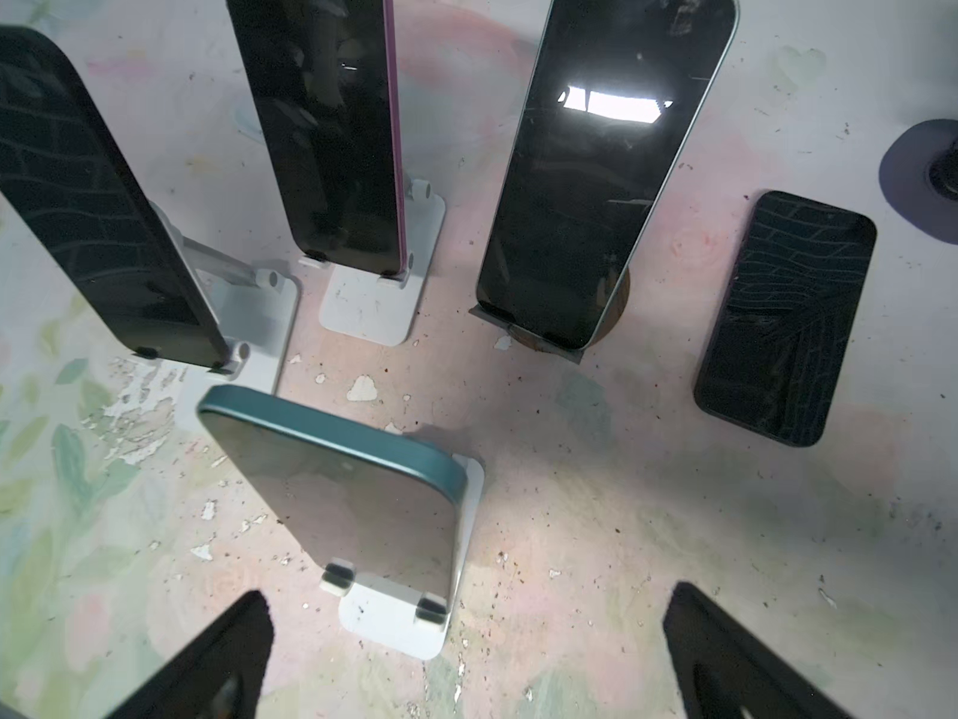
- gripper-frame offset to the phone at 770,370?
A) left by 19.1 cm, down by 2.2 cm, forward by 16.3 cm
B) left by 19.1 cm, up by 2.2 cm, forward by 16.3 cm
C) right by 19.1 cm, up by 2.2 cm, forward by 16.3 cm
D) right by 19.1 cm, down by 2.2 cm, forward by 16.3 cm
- D
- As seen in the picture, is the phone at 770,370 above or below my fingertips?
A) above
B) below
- A
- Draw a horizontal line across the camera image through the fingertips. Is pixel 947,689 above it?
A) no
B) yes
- A
